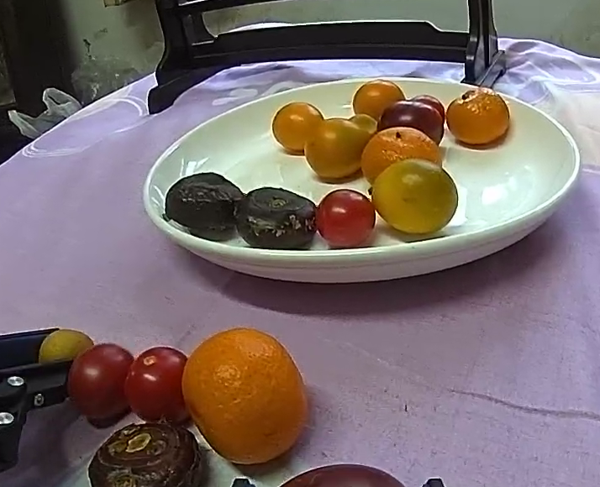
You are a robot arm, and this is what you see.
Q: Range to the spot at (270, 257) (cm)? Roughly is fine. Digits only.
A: 21
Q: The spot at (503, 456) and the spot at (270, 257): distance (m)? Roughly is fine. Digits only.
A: 0.12
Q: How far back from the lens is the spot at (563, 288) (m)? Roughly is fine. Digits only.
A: 0.22
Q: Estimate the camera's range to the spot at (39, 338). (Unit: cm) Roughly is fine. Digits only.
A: 22
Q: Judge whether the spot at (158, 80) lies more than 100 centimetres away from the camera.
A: Nope.
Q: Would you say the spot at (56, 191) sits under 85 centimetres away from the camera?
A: Yep.
